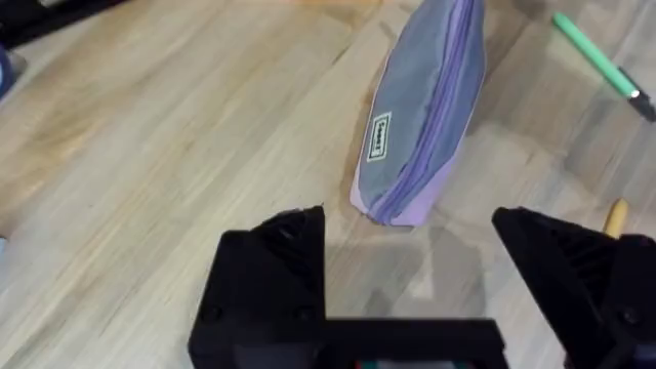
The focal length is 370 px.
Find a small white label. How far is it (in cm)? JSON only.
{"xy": [383, 119], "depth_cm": 30.0}
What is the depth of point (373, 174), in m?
0.29
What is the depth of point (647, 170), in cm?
35.4
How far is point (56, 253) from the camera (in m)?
0.33
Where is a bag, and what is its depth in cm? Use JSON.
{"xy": [432, 81], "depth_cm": 27.5}
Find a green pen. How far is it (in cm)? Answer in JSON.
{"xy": [613, 73], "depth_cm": 37.2}
